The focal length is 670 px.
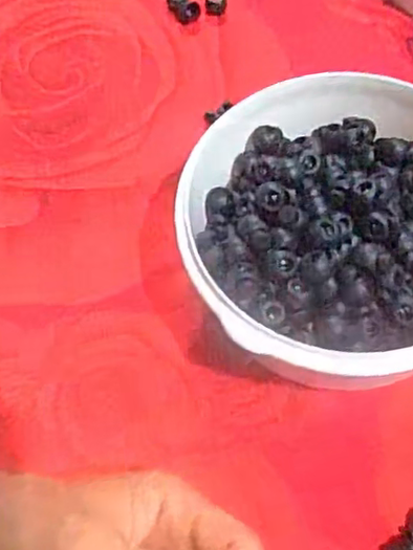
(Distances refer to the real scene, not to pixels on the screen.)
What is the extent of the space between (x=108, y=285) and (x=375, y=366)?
16.9cm

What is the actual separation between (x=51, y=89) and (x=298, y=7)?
0.183m

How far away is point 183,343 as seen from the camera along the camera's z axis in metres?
0.368

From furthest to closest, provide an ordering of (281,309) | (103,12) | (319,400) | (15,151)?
(103,12), (15,151), (319,400), (281,309)

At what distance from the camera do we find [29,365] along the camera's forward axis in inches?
14.41

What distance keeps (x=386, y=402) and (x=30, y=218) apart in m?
0.229

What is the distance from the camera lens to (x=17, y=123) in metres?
0.438

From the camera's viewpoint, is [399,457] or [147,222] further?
[147,222]

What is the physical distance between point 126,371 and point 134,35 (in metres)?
0.245

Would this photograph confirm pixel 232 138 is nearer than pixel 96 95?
Yes

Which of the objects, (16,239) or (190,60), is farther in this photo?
(190,60)

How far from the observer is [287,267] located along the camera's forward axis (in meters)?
0.312

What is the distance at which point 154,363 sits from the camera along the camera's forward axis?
365 millimetres

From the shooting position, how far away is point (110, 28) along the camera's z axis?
47.5 centimetres

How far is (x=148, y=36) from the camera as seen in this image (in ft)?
1.543

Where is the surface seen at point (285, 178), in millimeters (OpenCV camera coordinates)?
(40, -49, 334)

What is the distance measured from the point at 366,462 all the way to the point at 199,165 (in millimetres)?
172

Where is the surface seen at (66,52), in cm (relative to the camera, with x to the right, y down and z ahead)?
(-9.4, -15.2, 46.5)

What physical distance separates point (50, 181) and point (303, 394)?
0.658 feet

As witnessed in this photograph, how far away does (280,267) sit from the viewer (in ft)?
1.025

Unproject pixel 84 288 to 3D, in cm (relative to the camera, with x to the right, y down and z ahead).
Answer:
(-6.8, 0.7, 38.4)

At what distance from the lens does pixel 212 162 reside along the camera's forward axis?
347 millimetres

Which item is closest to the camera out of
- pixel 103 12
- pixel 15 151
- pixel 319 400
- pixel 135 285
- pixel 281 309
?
pixel 281 309
